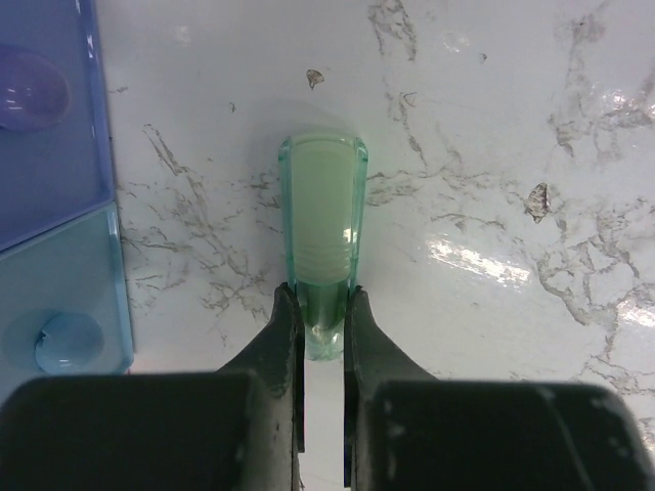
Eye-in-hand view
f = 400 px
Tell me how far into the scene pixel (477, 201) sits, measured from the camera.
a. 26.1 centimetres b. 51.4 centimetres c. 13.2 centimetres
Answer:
c
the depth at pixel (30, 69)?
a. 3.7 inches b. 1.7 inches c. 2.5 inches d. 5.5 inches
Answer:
a
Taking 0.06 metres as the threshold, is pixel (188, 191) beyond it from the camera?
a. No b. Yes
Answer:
b
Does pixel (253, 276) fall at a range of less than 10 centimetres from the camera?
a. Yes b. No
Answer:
b
